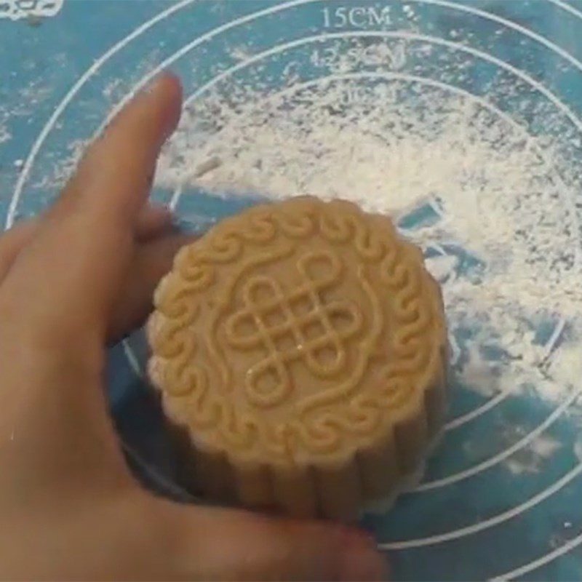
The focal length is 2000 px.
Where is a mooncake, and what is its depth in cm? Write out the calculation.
Location: (300, 358)
Edge pixels: (285, 201), (316, 515)
Apparent span = sqrt((316 - 285)^2 + (515 - 201)^2) = 316 px
Actual span ≈ 6.5 cm
Distance from the camera = focal length * actual span / apparent span = 2000 * 6.5 / 316 = 41.1 cm
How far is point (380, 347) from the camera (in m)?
0.410
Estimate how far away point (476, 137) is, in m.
0.469
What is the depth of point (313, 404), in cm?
40.5
